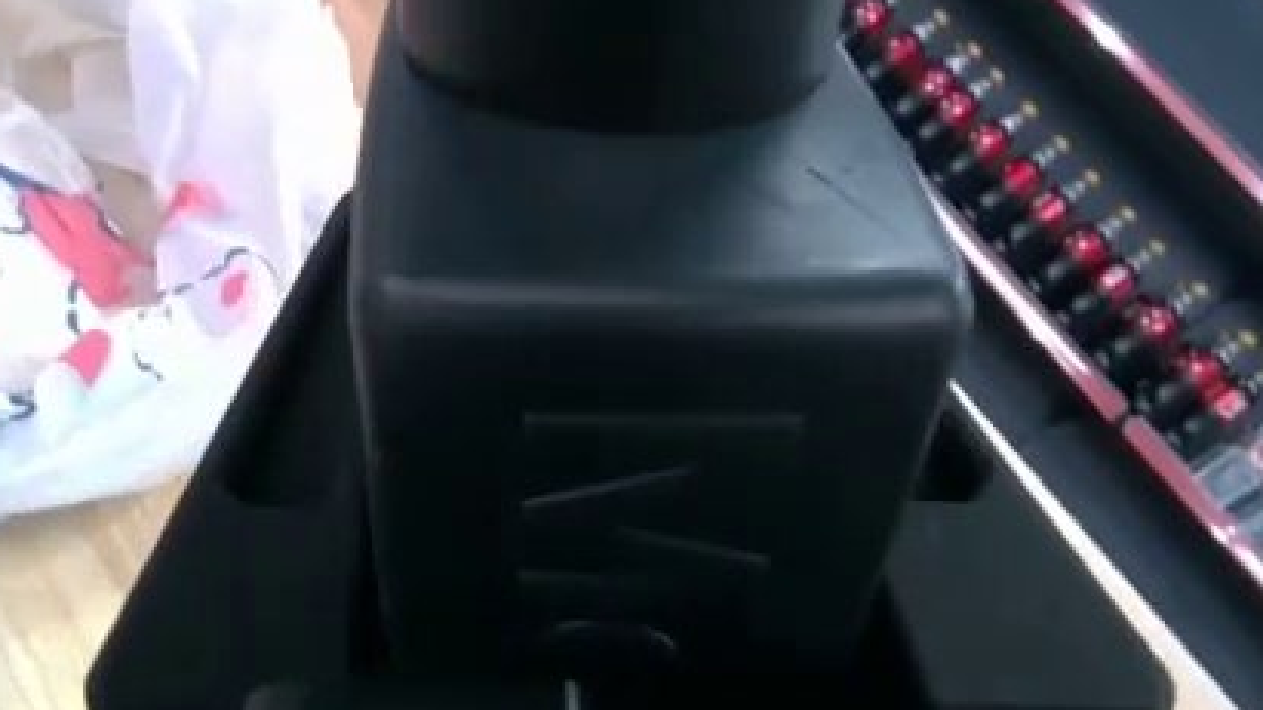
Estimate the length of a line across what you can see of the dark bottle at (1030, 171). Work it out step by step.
Real size ≈ 19.7 cm
Edges: (979, 223), (1063, 139)
Apparent size = √((1063 - 979)² + (223 - 139)²) = 119 px
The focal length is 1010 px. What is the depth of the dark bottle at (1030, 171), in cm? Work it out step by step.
Distance = focal length · real size / apparent size = 1010 · 19.7 / 119 = 167.2 cm
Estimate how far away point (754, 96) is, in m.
0.06
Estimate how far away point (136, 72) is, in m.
0.33
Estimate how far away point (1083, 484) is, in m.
1.69
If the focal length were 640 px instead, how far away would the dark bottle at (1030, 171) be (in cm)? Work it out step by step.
Distance = focal length · real size / apparent size = 640 · 19.7 / 119 = 105.9 cm
